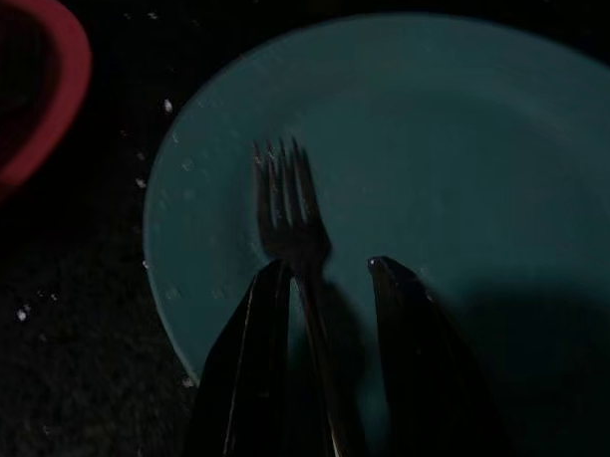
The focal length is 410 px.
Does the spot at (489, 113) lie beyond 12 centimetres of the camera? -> Yes.
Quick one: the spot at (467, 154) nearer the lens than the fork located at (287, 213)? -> No.
